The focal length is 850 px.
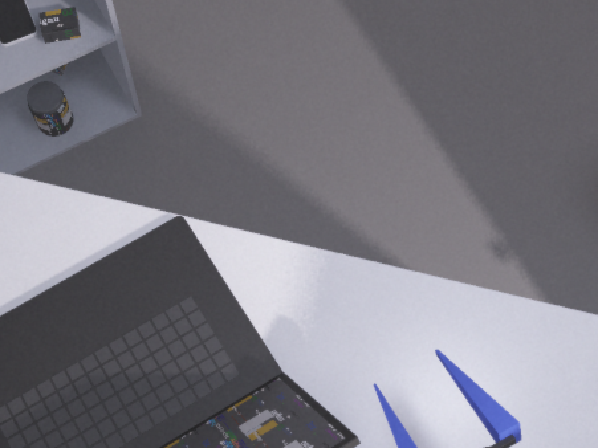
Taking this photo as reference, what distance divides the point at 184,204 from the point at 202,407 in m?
0.829

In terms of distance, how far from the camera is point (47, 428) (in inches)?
36.40

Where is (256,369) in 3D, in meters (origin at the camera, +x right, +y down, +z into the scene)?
(-0.049, 0.167, 0.963)

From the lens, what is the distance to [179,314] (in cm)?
98.3

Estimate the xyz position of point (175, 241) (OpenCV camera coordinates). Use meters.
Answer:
(-0.149, 0.021, 1.018)

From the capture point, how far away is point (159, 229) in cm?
102.3

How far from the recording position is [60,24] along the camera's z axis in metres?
1.500

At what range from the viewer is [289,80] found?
184.5cm

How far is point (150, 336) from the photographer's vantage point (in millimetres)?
972

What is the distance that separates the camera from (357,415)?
0.961 metres

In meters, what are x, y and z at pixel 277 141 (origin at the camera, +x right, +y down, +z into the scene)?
(-0.045, -0.172, 1.789)

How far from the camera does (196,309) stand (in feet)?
3.238

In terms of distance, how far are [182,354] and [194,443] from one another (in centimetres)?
11.4

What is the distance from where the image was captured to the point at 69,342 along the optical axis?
0.965m

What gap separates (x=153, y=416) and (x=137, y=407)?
0.070 ft
